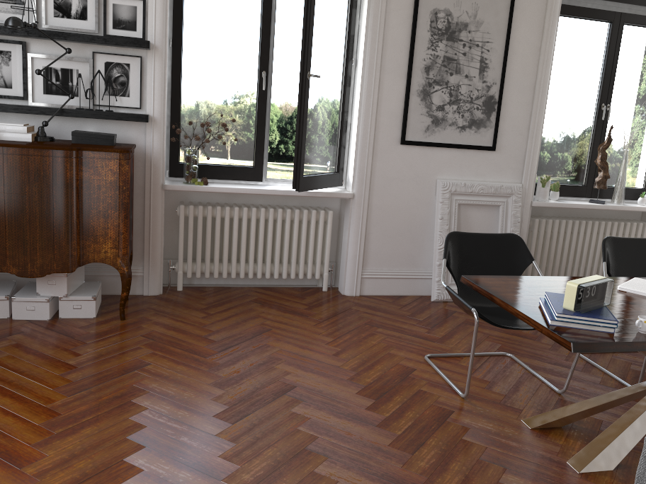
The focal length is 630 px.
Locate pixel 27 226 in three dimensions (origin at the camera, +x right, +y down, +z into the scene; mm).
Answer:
(-1921, -103, 4129)

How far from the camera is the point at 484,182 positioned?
5.54 metres

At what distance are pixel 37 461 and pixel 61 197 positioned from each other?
194 cm

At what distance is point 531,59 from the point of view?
17.8 ft

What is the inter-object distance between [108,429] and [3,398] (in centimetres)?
66

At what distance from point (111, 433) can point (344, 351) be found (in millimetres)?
1681

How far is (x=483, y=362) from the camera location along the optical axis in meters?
4.19

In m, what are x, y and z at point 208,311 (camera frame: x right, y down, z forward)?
(-0.87, 0.53, 4.80)

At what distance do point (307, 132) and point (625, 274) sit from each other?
8.30 feet

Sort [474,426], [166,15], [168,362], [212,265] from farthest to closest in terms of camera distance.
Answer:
[212,265], [166,15], [168,362], [474,426]

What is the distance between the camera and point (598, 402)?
3.29 meters

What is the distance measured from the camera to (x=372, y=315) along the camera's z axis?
498 centimetres

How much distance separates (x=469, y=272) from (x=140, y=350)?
2.15 meters

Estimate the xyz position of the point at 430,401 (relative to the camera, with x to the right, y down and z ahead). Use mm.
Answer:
(610, 907, 3550)

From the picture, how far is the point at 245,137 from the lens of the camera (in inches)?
208

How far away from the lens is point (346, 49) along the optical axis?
17.2 feet

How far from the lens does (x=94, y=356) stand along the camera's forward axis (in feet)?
12.6

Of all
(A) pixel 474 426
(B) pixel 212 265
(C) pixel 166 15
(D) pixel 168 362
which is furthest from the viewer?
(B) pixel 212 265

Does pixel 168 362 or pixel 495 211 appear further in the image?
pixel 495 211

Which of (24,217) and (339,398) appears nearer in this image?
(339,398)

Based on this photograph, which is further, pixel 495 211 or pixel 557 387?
pixel 495 211

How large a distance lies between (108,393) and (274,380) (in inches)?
35.9

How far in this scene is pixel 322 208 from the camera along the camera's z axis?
18.6 feet
